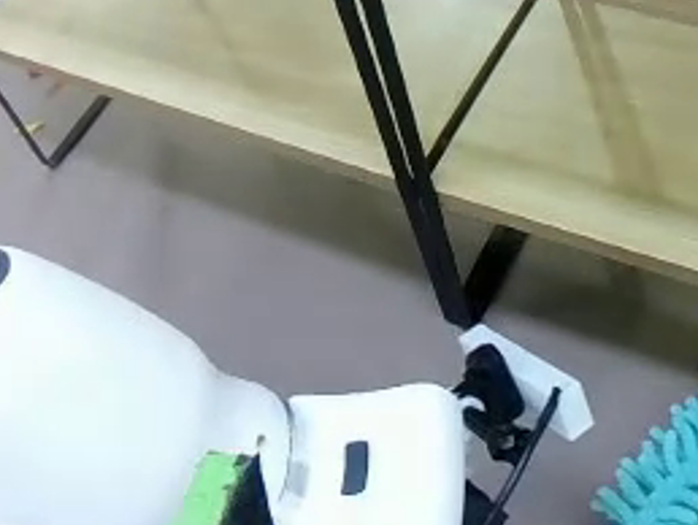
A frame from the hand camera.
Query: Is the point at 485,483 more in the foreground than the point at 263,334?
Result: Yes.
Query: So how far away from us is the point at 280,144 in this picture? A rough figure will do. Reply in plain English.
Result: I'd estimate 57 cm.
Query: Hey, which is nearer the camera, the point at 534,342 or the point at 371,472? Reply in plain English.
Result: That's the point at 371,472.
Query: Judging from the image, how far is the point at 263,334 from the point at 363,207? A rough figure will do. Reply in plain English.
Result: Estimated: 12 cm.
Query: Depth check: is the point at 363,207 in front of the point at 361,36 from the camera's point of view?
Result: No.
